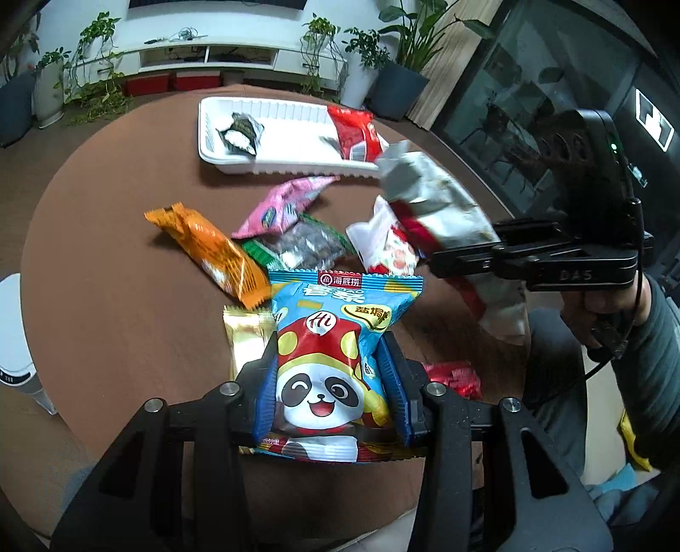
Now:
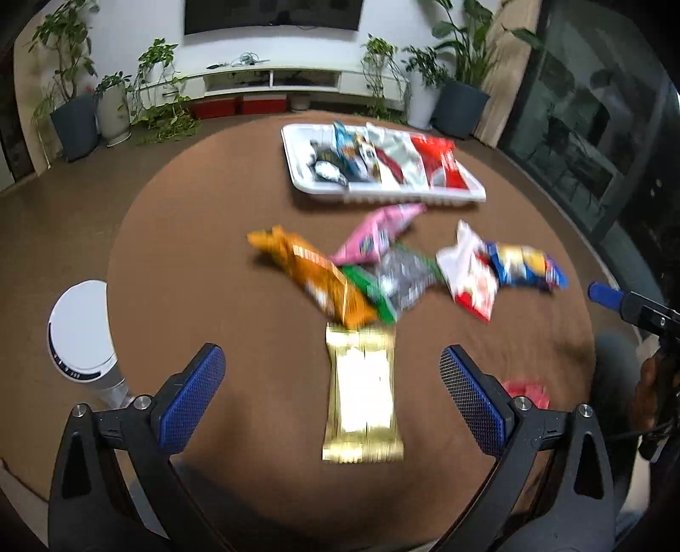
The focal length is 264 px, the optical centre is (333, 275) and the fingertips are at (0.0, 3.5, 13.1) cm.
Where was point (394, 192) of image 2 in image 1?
[307, 163]
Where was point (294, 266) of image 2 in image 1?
[191, 244]
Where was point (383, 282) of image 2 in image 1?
[285, 257]
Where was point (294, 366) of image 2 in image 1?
[193, 351]
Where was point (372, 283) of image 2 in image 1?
[275, 259]
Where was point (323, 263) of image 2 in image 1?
[219, 239]
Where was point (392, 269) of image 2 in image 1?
[297, 243]
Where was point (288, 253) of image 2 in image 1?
[185, 231]
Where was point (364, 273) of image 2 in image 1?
[267, 248]
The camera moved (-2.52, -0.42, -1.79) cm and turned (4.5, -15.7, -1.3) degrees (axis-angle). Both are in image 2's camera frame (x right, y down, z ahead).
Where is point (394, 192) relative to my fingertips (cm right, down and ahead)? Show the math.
Same point in image 1: (307, 163)
Lens distortion: too large to triangulate
Depth by eye ≈ 33.6 cm
Right of the camera ≈ 8.2 cm
Down from the camera ≈ -11.3 cm
From the fingertips = (right, down, depth) − fingertips = (8.2, -11.3, 33.6) − (0.0, 3.5, 13.1) = (8.2, -14.8, 20.5) cm
Between the fingers? no
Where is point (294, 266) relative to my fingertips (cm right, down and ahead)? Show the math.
Same point in image 1: (191, 244)
Lens distortion: too large to triangulate
Depth by eye ≈ 24.9 cm
Right of the camera = (x − centre x) × depth ÷ focal length = (294 − 333) × 24.9 ÷ 264 = -3.7 cm
Down from the camera = (y − centre y) × depth ÷ focal length = (266 − 275) × 24.9 ÷ 264 = -0.8 cm
From the fingertips = (right, down, depth) − fingertips = (-3.7, -0.8, 24.9) − (0.0, 3.5, 13.1) = (-3.7, -4.3, 11.8) cm
Between the fingers? no
